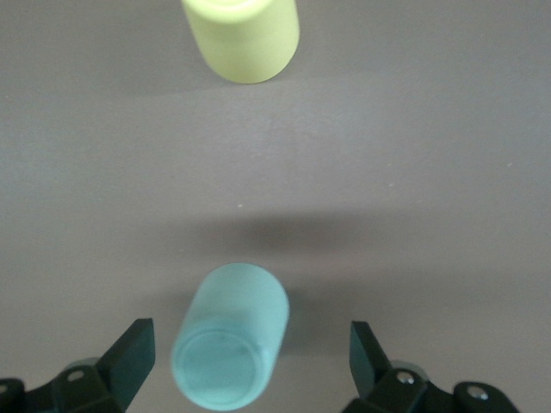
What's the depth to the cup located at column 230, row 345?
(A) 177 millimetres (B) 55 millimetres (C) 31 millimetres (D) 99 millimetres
(A) 177 millimetres
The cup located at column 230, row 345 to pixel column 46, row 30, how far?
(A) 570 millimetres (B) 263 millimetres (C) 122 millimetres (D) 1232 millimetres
(B) 263 millimetres
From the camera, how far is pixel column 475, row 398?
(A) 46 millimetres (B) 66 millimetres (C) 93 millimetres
(C) 93 millimetres
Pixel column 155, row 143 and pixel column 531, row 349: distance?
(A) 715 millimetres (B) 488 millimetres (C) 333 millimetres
(C) 333 millimetres
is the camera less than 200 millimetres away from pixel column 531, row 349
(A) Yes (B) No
(B) No
